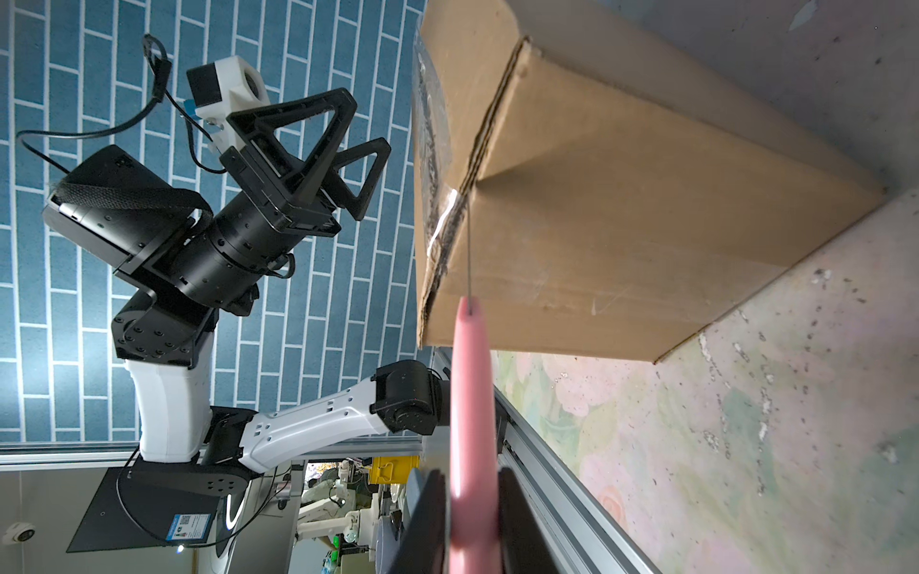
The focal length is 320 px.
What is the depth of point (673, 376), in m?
0.212
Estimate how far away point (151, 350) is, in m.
0.272
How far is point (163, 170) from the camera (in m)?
0.581
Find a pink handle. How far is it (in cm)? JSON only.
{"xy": [474, 451], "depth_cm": 7.2}
